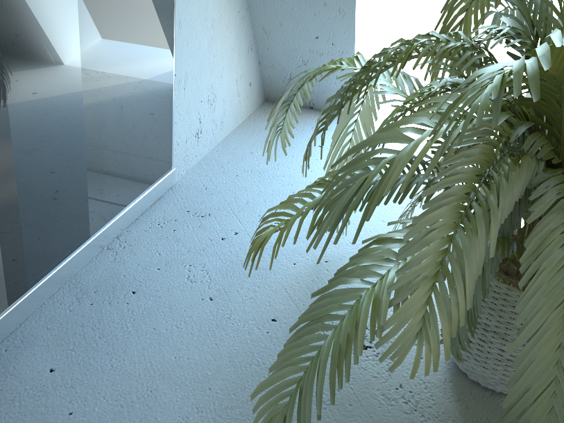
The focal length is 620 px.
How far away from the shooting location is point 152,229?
1748 millimetres

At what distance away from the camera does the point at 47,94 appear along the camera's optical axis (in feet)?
4.12

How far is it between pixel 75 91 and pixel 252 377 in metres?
0.73

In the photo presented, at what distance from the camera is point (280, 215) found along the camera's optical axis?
3.74ft

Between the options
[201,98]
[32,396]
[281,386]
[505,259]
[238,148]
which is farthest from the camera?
[238,148]

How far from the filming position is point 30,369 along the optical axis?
123 cm

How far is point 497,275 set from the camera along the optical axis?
1226 mm

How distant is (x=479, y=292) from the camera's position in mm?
1042

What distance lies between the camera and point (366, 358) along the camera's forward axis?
135cm

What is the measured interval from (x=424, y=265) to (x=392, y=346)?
12 centimetres

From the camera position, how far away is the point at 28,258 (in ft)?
4.33

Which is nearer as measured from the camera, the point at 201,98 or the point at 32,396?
the point at 32,396

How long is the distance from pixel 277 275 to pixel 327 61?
47.7 inches

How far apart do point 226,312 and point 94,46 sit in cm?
68

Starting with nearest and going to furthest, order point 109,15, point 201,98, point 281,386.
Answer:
point 281,386
point 109,15
point 201,98

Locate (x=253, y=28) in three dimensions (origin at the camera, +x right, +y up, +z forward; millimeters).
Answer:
(-114, 738, 2451)

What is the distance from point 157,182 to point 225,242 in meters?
0.32

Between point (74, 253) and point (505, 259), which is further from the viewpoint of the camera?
point (74, 253)

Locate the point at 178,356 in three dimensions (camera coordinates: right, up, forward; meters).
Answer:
(-0.22, -0.31, 1.30)

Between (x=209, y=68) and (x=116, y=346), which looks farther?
(x=209, y=68)

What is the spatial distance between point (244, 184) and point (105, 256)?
0.60 m

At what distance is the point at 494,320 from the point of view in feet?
3.93

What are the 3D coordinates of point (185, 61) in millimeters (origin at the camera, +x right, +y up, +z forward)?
(-300, 467, 1892)
